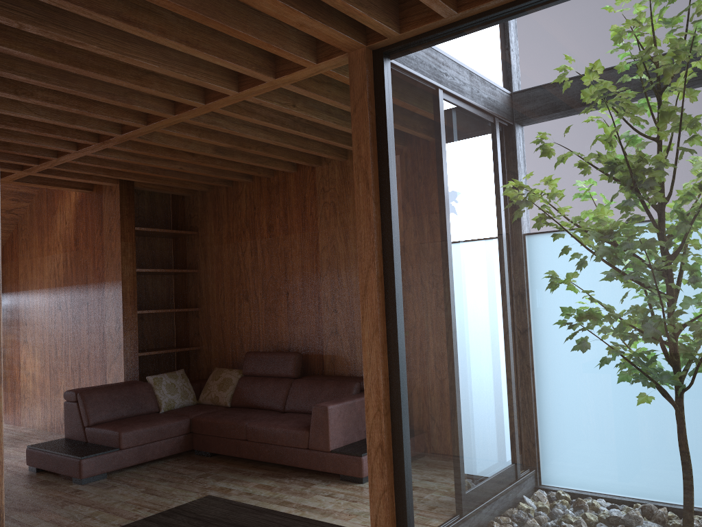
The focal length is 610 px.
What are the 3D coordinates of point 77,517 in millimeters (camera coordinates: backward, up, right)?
(-3447, -1420, -1606)

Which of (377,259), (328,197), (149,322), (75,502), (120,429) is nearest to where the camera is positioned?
(377,259)

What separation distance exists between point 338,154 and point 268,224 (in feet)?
3.41

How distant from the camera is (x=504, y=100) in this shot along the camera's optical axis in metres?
2.44

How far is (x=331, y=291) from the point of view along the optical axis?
501cm

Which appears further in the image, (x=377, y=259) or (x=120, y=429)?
(x=120, y=429)

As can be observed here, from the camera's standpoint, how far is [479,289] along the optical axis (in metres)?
2.49

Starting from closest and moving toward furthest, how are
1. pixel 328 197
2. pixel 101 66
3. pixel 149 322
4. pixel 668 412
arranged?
pixel 668 412
pixel 101 66
pixel 328 197
pixel 149 322

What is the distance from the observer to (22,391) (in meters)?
6.45

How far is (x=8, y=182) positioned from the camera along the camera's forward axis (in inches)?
203

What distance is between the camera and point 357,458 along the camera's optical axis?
383 cm

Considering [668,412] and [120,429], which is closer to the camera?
[668,412]

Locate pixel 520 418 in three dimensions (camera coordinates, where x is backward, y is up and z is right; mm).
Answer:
(-2374, -590, 624)

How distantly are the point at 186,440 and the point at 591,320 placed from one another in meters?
3.57

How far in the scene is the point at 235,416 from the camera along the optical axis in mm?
4637

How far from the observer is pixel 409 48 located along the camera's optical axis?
107 inches

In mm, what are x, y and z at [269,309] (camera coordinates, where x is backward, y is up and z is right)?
(-5437, -376, -822)

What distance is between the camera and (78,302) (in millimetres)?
5791

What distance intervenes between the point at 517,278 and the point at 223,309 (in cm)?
394

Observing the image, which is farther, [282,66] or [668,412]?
[282,66]

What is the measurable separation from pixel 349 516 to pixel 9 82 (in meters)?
2.88

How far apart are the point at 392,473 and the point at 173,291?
4195mm

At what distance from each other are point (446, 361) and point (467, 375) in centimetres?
11
